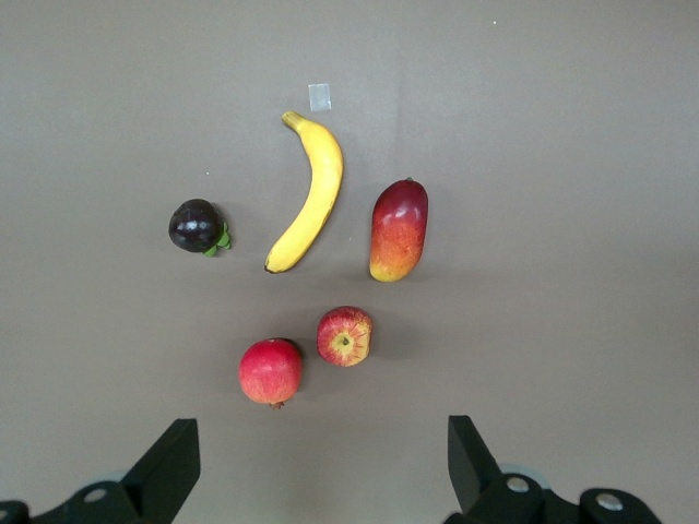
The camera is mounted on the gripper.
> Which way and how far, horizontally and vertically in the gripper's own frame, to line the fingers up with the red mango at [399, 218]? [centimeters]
right by 6.0 centimeters, then up by 8.8 centimeters
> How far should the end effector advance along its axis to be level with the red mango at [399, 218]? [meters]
about 0.310 meters
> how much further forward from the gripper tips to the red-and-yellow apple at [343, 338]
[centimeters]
about 32.8 centimeters
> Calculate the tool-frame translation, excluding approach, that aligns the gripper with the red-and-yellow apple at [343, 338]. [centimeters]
left by 0.1 centimeters, then down by 5.1 centimeters
